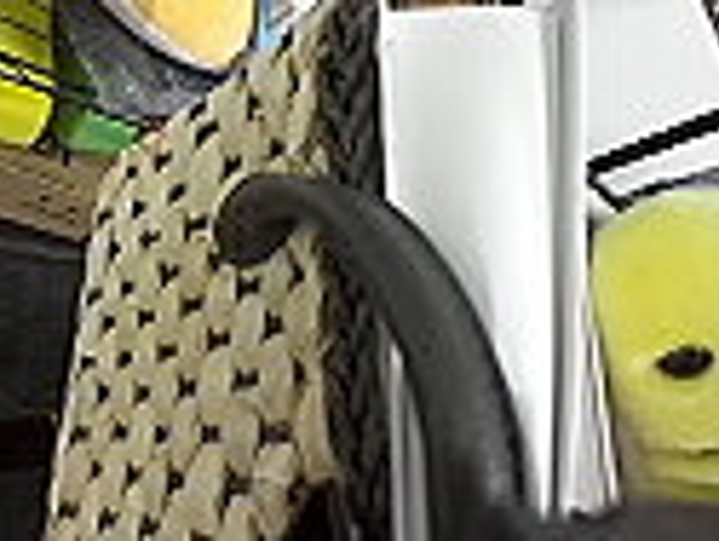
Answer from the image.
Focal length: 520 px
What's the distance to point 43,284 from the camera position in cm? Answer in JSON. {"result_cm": 88.7}
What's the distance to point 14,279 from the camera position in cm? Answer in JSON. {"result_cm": 85.4}
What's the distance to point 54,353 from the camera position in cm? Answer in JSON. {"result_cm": 86.8}
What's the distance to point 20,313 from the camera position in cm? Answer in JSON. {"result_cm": 84.3}
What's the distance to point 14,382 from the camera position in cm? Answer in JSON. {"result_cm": 80.5}
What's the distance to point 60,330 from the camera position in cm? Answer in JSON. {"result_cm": 88.7}
